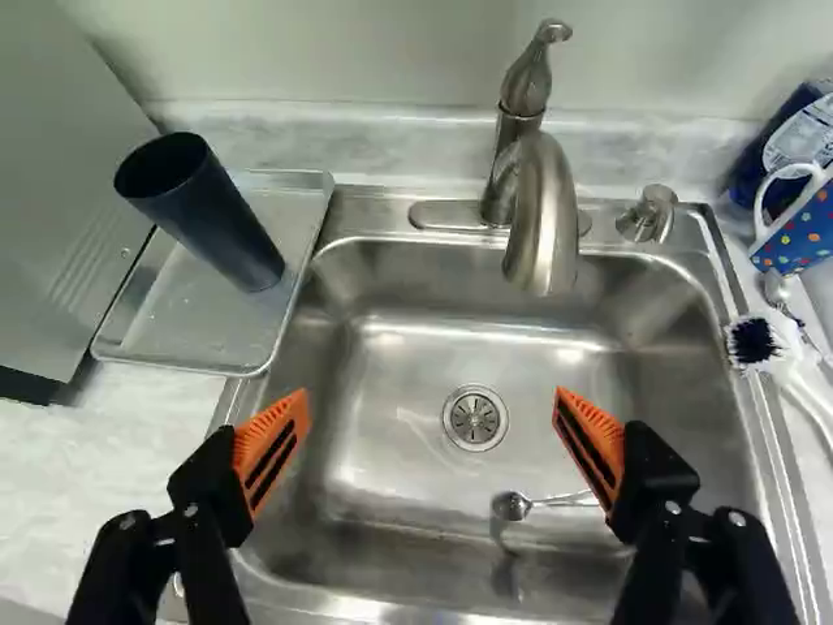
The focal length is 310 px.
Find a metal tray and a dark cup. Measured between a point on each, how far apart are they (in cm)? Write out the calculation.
Metal tray: pixel (182, 323), depth ≈ 40.0 cm
Dark cup: pixel (206, 211), depth ≈ 29.3 cm
Difference across the image ≈ 15.0 cm
Depth difference = 40.0 − 29.3 = 10.7 cm
Distance = √(difference across the image² + depth difference²) = √(15.0² + 10.7²) = 18.4 cm
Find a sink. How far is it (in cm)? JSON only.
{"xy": [379, 429], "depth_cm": 54.1}
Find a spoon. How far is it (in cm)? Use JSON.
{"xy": [512, 507], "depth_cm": 48.4}
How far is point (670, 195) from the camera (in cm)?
38.4
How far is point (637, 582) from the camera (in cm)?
8.3
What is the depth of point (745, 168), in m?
0.40
